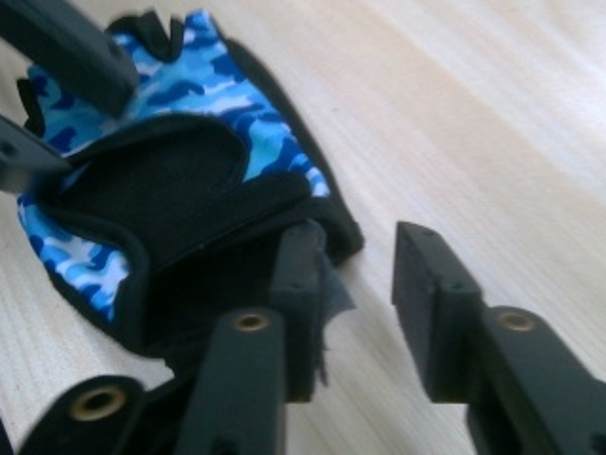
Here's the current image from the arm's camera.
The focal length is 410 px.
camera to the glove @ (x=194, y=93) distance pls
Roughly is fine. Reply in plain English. About 134 mm from the camera.
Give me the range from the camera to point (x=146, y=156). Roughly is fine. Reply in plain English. 130 mm from the camera.
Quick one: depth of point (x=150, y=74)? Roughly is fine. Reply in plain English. Around 138 mm.
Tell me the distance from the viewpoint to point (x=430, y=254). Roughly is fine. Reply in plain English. Looks like 82 mm.
